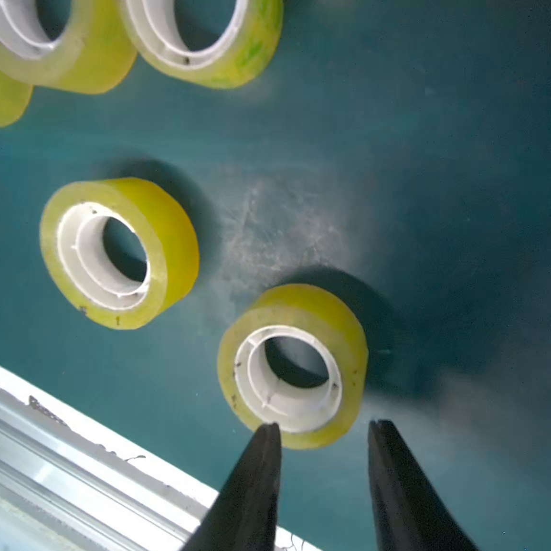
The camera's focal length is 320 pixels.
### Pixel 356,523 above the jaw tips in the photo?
no

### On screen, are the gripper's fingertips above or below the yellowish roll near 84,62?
below

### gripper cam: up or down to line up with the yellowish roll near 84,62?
up

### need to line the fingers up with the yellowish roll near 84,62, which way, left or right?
left

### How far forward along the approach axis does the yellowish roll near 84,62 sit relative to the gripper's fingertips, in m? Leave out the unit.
0.048

